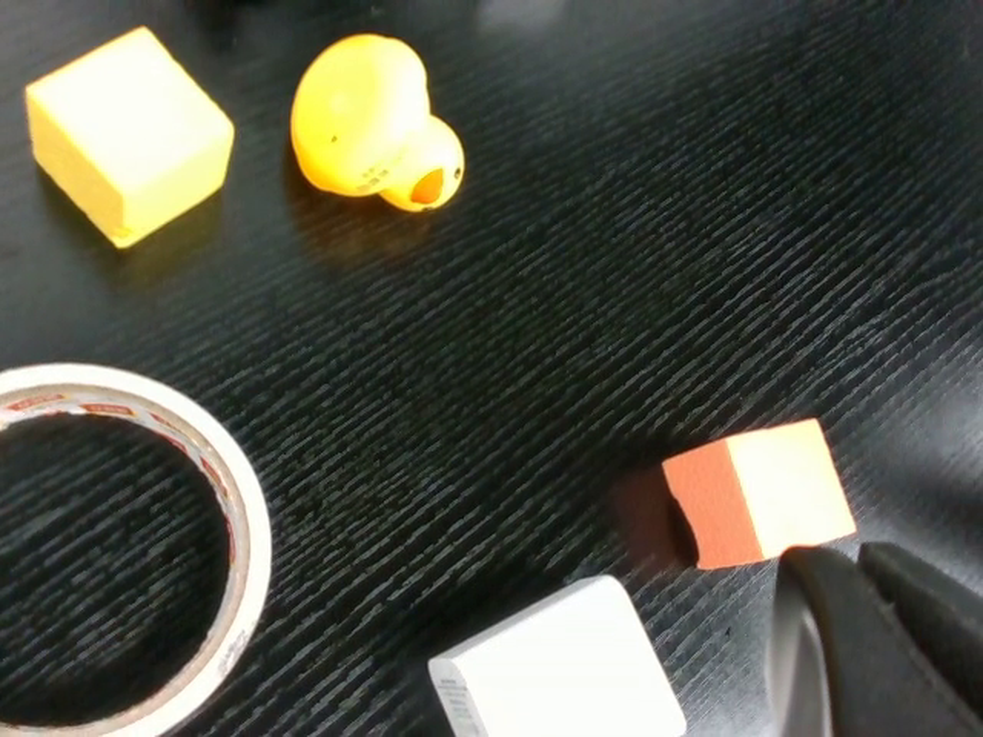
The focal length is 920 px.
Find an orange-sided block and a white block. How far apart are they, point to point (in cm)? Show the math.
Orange-sided block: at (759, 492), depth ≈ 27.7 cm
White block: at (569, 668), depth ≈ 24.1 cm
Offset in the image plane ≈ 7.3 cm
Depth offset = 27.7 − 24.1 = 3.6 cm
Distance = √(offset in the image plane² + depth offset²) = √(7.3² + 3.6²) = 8.1 cm
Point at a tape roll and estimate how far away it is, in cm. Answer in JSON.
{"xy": [36, 392], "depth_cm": 23.0}
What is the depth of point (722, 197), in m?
0.349
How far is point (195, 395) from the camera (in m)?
0.258
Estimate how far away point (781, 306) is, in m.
0.343
